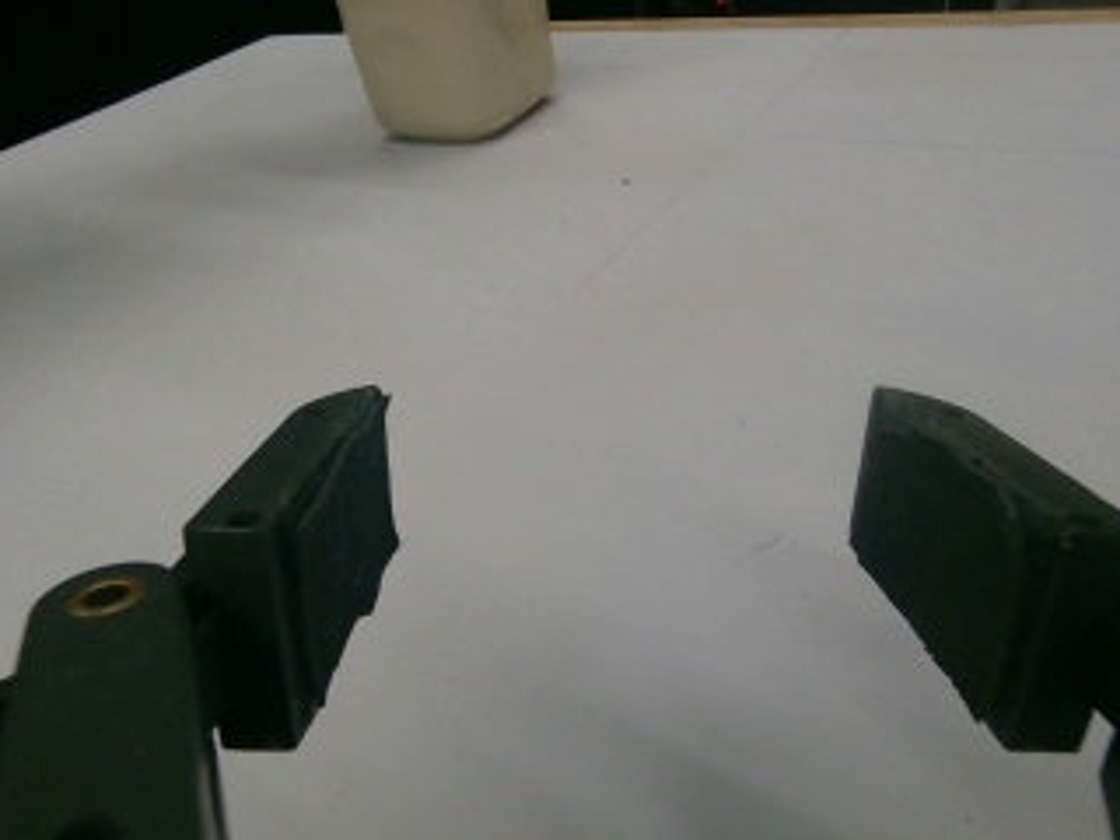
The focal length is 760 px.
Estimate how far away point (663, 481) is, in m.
0.180
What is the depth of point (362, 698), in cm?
15.0
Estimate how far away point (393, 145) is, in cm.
39.7
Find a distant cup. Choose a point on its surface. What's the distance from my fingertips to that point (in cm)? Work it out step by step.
Where the fingertips would meet: pixel (622, 464), depth: about 11.2 cm
Distant cup: pixel (449, 64), depth: about 34.6 cm
Ahead = object depth - fingertip depth = 34.6 - 11.2 = 23.4 cm
Right of the fingertips: about -6.0 cm
Down from the fingertips: about -16.9 cm
Total distance = sqrt(ahead^2 + right^2 + down^2) = sqrt(23.4^2 + (-6.0)^2 + (-16.9)^2) = 29.5 cm
